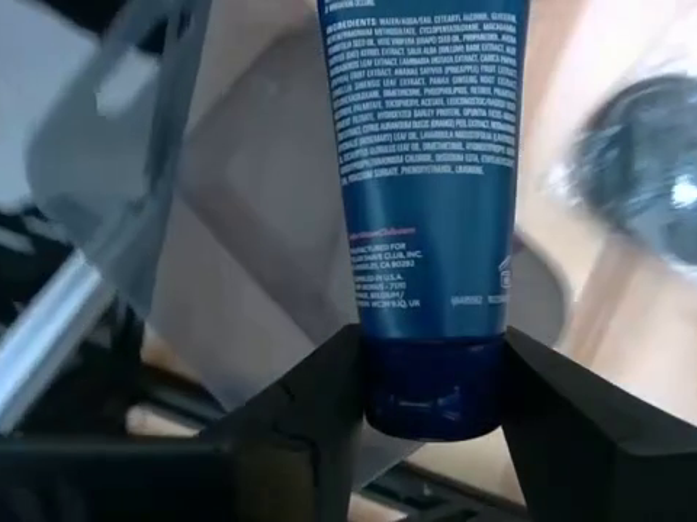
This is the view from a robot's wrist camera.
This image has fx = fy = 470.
> Please report the distance between the fingertips and the navy tube at pixel (426, 203). (Unit: cm)
4.1 cm
